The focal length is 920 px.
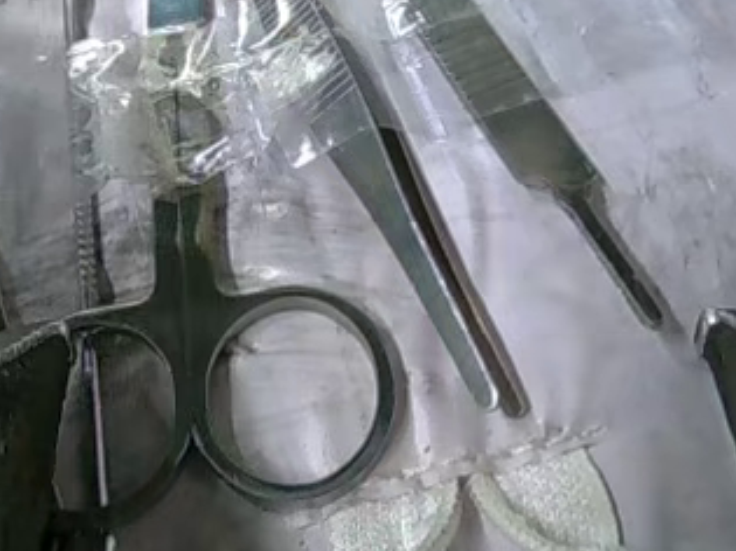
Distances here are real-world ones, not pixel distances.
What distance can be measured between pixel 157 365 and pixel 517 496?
0.042 metres

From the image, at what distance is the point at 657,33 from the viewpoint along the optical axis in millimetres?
128

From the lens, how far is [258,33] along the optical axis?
0.430 feet

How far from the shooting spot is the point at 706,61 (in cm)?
12.4

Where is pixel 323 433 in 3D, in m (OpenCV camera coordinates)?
(-0.005, 0.017, 0.097)

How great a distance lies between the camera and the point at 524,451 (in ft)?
0.309

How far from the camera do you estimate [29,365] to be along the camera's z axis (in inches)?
3.38

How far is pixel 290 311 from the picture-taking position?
105 mm

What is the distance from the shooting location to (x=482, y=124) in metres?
0.119

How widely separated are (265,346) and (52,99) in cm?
5.2

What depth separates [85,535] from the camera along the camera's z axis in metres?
0.089

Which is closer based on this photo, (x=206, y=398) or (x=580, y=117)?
(x=206, y=398)

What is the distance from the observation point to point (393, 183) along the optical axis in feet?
0.375

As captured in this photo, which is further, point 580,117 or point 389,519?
point 580,117

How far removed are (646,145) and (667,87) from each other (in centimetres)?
1.1

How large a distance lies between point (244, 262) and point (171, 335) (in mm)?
13

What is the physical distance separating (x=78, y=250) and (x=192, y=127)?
0.076 feet

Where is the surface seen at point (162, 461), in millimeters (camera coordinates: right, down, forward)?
(-22, 20, 95)

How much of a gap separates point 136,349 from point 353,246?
0.028m

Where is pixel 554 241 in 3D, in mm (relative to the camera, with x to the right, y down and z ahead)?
(21, -4, 109)

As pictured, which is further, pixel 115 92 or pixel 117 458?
pixel 115 92
